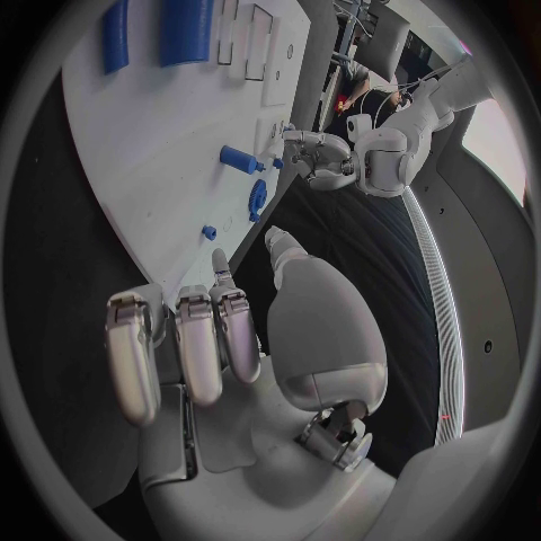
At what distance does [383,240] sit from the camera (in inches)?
45.94

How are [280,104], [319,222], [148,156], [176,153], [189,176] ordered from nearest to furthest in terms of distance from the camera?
[148,156] → [176,153] → [189,176] → [280,104] → [319,222]

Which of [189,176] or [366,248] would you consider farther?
[366,248]

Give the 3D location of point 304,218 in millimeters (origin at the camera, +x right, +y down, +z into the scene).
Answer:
(264, -278, 982)

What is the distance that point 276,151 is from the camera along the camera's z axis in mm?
311

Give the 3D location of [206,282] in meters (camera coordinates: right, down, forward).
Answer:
(-0.102, 0.017, 0.253)

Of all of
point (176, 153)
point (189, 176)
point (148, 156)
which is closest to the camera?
point (148, 156)

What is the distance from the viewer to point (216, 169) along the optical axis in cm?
14.7

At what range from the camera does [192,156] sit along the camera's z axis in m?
0.11

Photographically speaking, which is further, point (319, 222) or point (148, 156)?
point (319, 222)

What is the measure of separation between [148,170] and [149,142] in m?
0.01

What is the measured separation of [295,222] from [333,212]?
16.46 inches

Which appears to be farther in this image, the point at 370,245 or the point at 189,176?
the point at 370,245

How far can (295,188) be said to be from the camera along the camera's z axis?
3.686ft

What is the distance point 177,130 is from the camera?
0.08 m

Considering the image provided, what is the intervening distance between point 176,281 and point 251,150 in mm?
189

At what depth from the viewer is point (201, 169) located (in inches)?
4.91

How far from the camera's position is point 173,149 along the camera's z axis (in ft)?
0.29

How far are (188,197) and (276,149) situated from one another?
262 mm

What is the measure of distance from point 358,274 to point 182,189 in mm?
1026

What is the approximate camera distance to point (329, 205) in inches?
45.49

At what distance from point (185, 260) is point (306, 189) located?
1201mm

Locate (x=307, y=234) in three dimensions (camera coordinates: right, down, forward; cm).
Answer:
(25.7, -17.3, 91.4)
